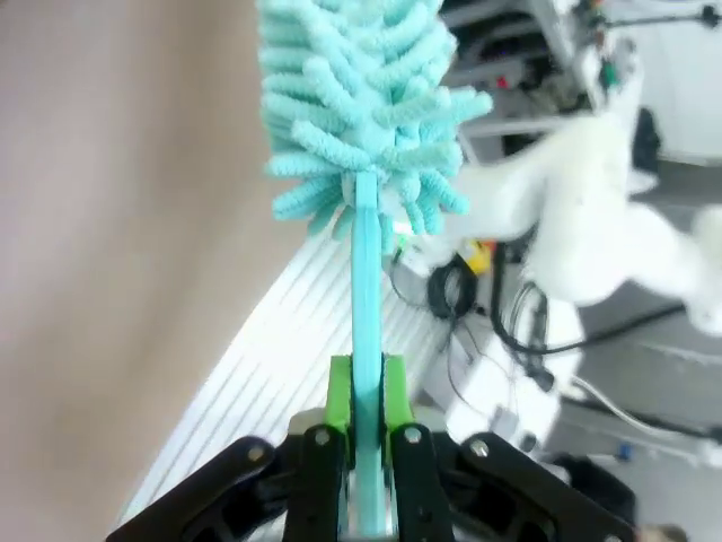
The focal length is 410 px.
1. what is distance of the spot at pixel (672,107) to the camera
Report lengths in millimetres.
Around 2259 millimetres.
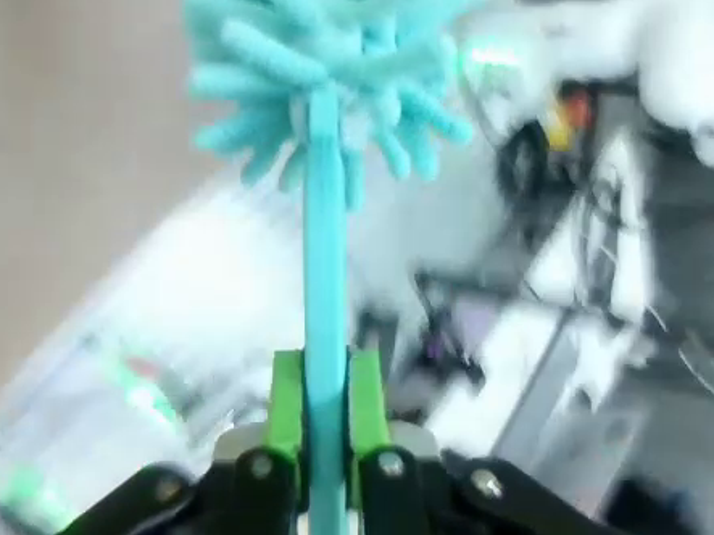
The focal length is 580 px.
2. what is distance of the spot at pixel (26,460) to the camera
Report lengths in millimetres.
Around 499 millimetres.
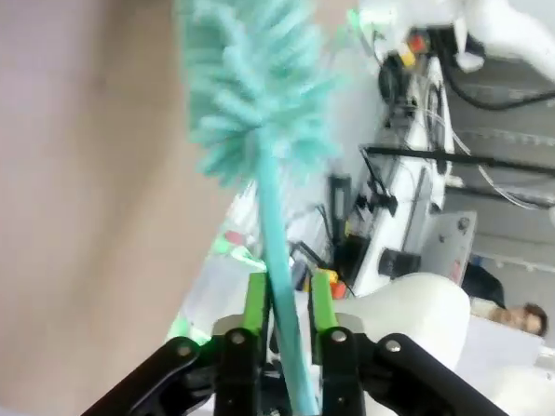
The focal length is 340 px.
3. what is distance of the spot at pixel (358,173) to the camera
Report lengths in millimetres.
Around 892 millimetres.
